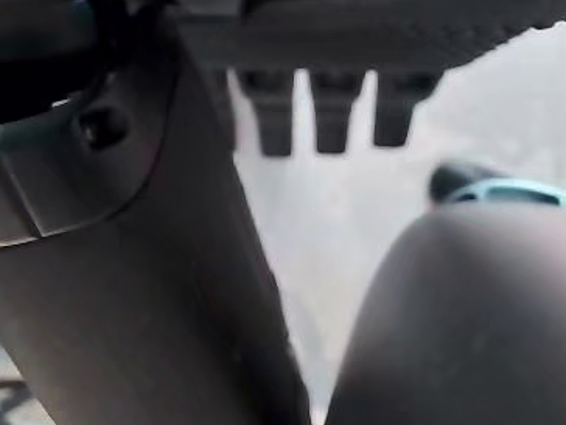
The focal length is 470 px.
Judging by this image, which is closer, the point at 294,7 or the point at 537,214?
the point at 294,7

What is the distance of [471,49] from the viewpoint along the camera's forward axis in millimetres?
84

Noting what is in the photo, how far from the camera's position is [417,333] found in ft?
0.305

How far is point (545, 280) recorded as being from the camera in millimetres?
87

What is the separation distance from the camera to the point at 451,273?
9.4cm

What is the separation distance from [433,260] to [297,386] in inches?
1.55

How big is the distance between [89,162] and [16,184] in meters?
0.011

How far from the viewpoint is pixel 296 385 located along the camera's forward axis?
9.9 cm

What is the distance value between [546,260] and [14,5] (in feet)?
0.326

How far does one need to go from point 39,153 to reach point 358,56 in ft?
0.190

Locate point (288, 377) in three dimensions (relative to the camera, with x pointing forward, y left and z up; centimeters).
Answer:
(10.3, -0.1, -3.6)

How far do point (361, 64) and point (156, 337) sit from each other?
0.065m

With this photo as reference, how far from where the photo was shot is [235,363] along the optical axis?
0.095 m

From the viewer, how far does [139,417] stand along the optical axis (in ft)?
0.313

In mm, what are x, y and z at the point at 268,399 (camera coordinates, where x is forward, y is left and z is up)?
(101, 3, -40)

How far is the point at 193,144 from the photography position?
3.21 inches

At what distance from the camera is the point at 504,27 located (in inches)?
3.07

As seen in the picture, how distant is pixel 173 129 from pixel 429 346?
0.062m

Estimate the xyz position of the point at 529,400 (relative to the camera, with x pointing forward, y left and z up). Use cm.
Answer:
(7.5, -3.9, -3.0)

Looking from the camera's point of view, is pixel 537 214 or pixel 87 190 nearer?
pixel 87 190

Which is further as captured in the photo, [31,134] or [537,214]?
[537,214]
